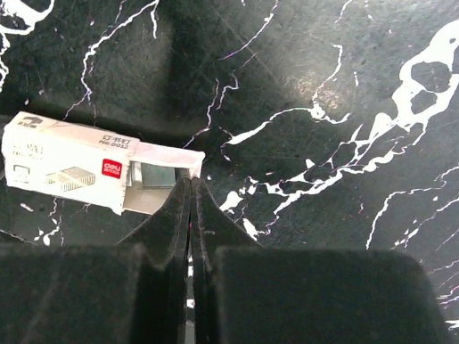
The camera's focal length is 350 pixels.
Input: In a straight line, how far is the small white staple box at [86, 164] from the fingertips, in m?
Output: around 0.045 m
